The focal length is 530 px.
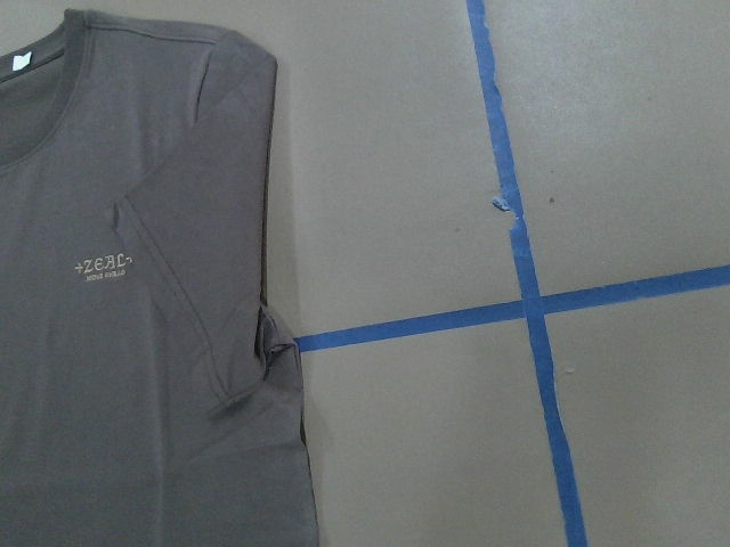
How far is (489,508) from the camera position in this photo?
28.8cm

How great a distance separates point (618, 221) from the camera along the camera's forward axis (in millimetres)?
286

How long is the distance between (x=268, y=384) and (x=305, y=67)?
0.694ft

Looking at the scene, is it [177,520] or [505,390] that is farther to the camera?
[177,520]

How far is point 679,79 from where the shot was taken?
28.4 centimetres

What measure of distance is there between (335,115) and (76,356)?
25.5cm

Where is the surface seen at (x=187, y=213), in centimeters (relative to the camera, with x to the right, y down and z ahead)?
(-12.6, -4.1, 37.1)

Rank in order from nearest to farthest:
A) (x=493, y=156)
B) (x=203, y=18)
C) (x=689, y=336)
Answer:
(x=689, y=336), (x=493, y=156), (x=203, y=18)

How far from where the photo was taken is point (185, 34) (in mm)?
391

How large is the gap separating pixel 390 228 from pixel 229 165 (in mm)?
123

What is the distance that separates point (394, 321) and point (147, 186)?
0.687ft

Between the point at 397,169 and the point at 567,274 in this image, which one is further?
the point at 397,169

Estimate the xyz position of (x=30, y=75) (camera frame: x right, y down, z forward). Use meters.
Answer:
(-0.279, -0.163, 0.435)

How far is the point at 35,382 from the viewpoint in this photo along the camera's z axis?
0.393 m

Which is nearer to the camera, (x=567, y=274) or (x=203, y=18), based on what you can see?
(x=567, y=274)

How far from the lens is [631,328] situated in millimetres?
278

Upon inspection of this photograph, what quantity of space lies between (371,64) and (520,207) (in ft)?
0.445

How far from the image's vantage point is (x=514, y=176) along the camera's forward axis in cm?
30.5

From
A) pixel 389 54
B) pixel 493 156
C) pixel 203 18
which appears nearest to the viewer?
pixel 493 156

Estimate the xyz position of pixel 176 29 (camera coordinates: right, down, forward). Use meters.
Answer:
(-0.142, -0.182, 0.394)

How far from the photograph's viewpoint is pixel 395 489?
30.5 cm

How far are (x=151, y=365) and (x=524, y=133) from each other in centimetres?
28.6

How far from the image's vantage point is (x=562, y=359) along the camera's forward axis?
0.938 feet
